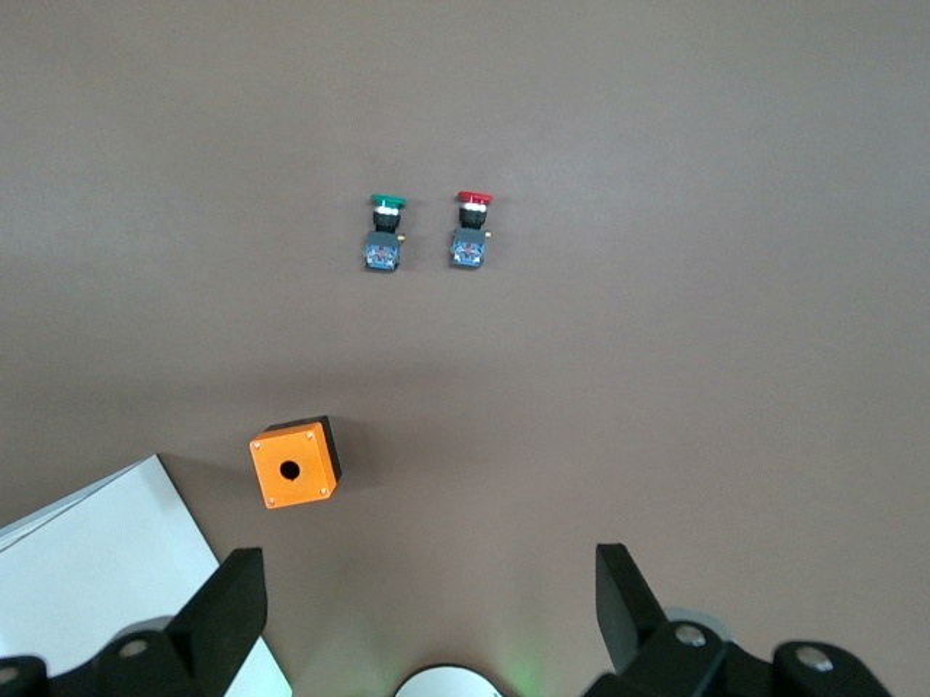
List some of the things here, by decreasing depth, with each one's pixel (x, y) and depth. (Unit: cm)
1. small toy figure: [468, 246], 60.1 cm
2. small toy figure: [382, 250], 60.0 cm
3. orange box: [297, 462], 60.0 cm
4. white paper: [122, 551], 54.5 cm

